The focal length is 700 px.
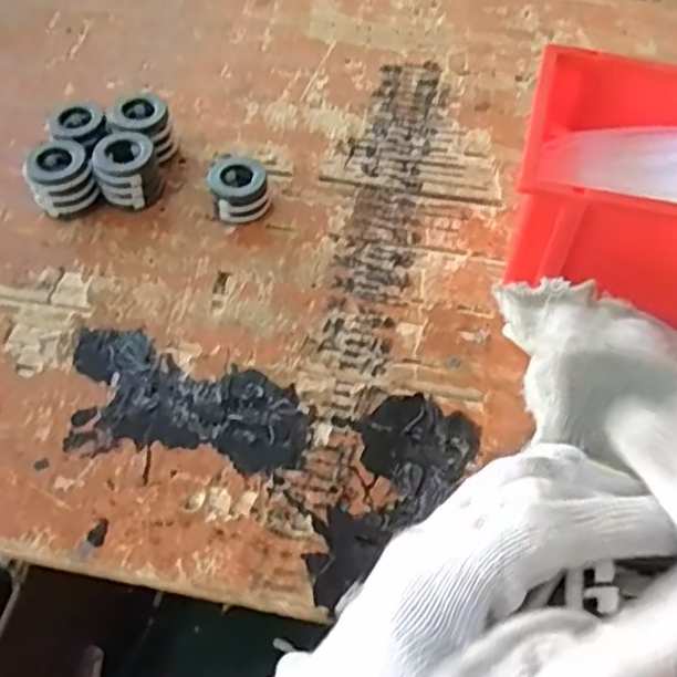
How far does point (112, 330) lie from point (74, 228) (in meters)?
0.113

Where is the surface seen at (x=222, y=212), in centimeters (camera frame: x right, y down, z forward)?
(-9.1, -9.8, 54.6)

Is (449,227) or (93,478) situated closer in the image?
(93,478)

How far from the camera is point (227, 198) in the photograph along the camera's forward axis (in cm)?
53.8

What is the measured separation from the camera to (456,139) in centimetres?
61.9

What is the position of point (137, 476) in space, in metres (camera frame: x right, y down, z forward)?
(-0.127, 0.087, 0.440)

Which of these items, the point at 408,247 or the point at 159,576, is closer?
the point at 159,576

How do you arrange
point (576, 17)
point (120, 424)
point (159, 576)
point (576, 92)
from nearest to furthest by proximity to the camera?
point (159, 576), point (120, 424), point (576, 92), point (576, 17)

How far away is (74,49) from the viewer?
69.5 cm

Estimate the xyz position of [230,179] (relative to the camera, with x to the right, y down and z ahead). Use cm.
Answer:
(-8.6, -12.7, 55.7)

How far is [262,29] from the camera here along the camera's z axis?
2.344ft

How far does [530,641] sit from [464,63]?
591 mm

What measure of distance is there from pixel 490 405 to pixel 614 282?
0.381 ft

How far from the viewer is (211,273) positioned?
0.533 meters

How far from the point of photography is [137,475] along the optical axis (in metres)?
0.440

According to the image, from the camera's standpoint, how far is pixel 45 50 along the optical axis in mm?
680

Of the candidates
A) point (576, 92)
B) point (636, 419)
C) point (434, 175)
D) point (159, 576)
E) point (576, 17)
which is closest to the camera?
point (636, 419)

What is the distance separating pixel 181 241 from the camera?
54.9 cm

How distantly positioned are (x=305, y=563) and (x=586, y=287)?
9.33 inches

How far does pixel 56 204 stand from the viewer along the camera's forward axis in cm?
54.7

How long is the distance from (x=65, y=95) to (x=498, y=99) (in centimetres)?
40.4

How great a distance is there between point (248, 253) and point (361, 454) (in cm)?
19.1

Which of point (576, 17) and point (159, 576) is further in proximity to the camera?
point (576, 17)
